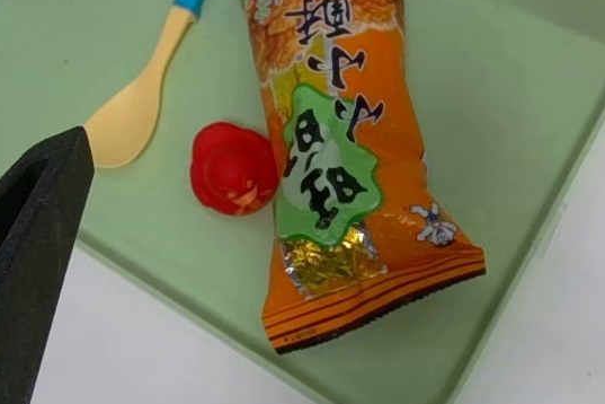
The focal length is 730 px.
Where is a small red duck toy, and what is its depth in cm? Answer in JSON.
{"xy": [233, 164], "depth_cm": 36.1}
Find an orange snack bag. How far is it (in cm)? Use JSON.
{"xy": [373, 248], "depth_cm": 31.8}
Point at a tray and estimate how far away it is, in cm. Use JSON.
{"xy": [528, 9], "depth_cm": 38.8}
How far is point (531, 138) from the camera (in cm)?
36.7
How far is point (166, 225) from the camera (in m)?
0.395
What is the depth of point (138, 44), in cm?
43.5
